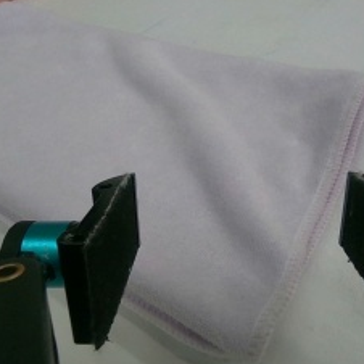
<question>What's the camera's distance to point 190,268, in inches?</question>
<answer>It's about 6.4 in away.</answer>
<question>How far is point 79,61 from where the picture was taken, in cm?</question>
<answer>Roughly 31.4 cm.</answer>
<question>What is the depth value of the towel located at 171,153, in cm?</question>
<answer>21.9 cm, roughly.</answer>
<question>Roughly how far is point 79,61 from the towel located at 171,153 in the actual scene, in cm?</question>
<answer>Best guess: 15.4 cm.</answer>
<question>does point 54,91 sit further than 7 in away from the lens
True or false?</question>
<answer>true</answer>
